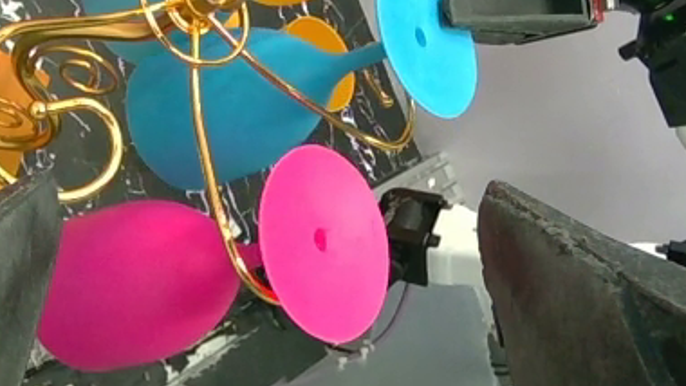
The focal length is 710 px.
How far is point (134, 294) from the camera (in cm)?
30.8
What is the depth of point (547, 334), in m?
0.109
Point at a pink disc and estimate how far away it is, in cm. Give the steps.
Location: (320, 220)
Edge pixels: (314, 144), (333, 341)
Apparent span = sqrt((333 - 314)^2 + (341 - 144)^2) = 198 px
Actual span ≈ 7.4 cm
Depth = focal length * actual span / apparent span = 710 * 7.4 / 198 = 26.5 cm
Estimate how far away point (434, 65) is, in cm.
30.4
